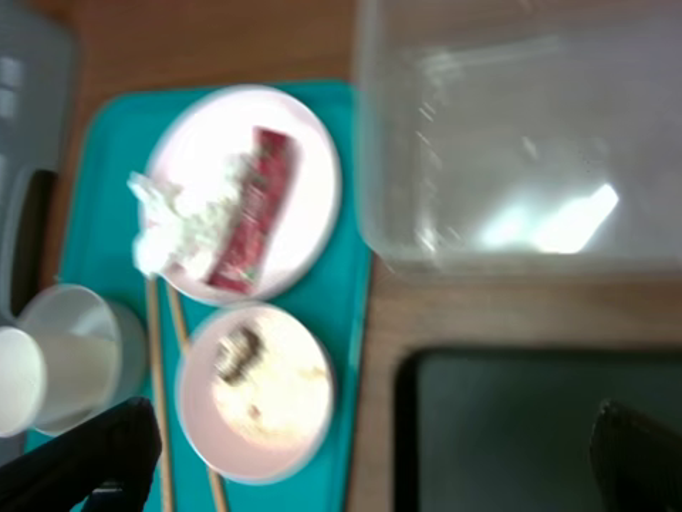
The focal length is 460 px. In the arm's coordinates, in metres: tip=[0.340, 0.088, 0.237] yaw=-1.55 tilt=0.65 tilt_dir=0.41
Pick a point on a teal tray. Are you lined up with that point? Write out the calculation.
Teal tray: pixel (327, 297)
Going straight down, the gripper lands at: (467, 359)
Gap right in the image: about -0.108 m
Gap up in the image: about 0.045 m
Image right, in the arm's axes = (cos(yaw), sin(yaw)) = (cos(-1.55), sin(-1.55)) = (0.021, -1.000)
Image up, in the arm's axes = (-sin(yaw), cos(yaw)) = (1.000, 0.021)
Move = gap right * image right + gap up * image up = -0.108 * (0.021, -1.000) + 0.045 * (1.000, 0.021) = (0.043, 0.109) m
Goal = tip + move = (0.340, 0.088) + (0.043, 0.109) = (0.383, 0.197) m
Distance to move = sqrt(0.043^2 + 0.109^2) = 0.117 m
Lined up (within 0.02 m)? 0.117 >= 0.02, so no
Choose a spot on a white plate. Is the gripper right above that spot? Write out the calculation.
White plate: pixel (210, 134)
Going straight down, the gripper lands at: (467, 359)
Gap right in the image: about -0.221 m
Gap up in the image: about 0.193 m
Image right, in the arm's axes = (cos(yaw), sin(yaw)) = (cos(-1.55), sin(-1.55)) = (0.021, -1.000)
Image up, in the arm's axes = (-sin(yaw), cos(yaw)) = (1.000, 0.021)
Move = gap right * image right + gap up * image up = -0.221 * (0.021, -1.000) + 0.193 * (1.000, 0.021) = (0.188, 0.225) m
Goal = tip + move = (0.340, 0.088) + (0.188, 0.225) = (0.528, 0.313) m
Distance to move = sqrt(0.188^2 + 0.225^2) = 0.293 m
Lined up (within 0.02 m)? 0.293 >= 0.02, so no
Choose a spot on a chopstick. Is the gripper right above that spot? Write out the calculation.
Chopstick: pixel (216, 488)
Going straight down, the gripper lands at: (467, 359)
Gap right in the image: about -0.198 m
Gap up in the image: about -0.106 m
Image right, in the arm's axes = (cos(yaw), sin(yaw)) = (cos(-1.55), sin(-1.55)) = (0.021, -1.000)
Image up, in the arm's axes = (-sin(yaw), cos(yaw)) = (1.000, 0.021)
Move = gap right * image right + gap up * image up = -0.198 * (0.021, -1.000) + (-0.106) * (1.000, 0.021) = (-0.110, 0.196) m
Goal = tip + move = (0.340, 0.088) + (-0.110, 0.196) = (0.230, 0.284) m
Distance to move = sqrt((-0.110)^2 + 0.196^2) = 0.225 m
Lined up (within 0.02 m)? 0.225 >= 0.02, so no
